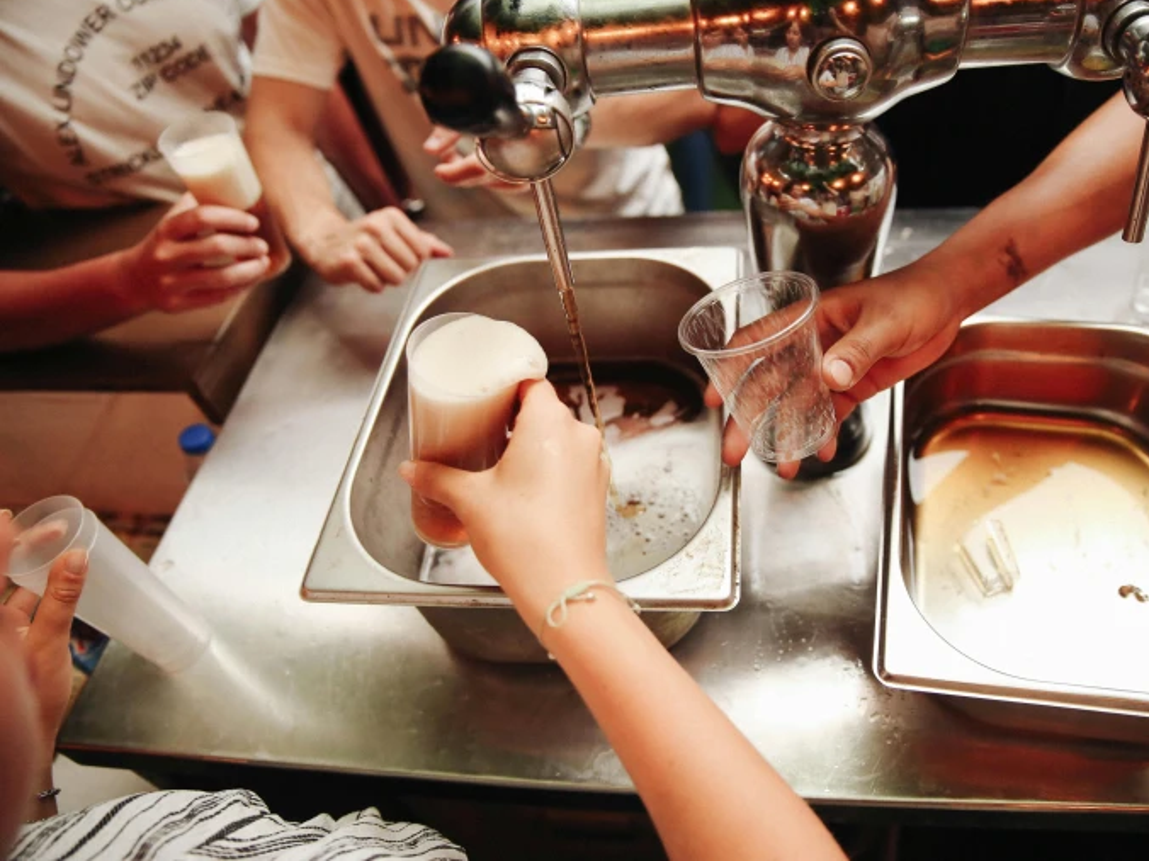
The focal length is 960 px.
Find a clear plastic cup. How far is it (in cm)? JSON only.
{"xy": [451, 433], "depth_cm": 55.1}
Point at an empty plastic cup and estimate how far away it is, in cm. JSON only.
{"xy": [107, 583], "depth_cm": 62.2}
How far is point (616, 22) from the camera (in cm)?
50.4
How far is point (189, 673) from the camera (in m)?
0.69
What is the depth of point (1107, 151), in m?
0.72
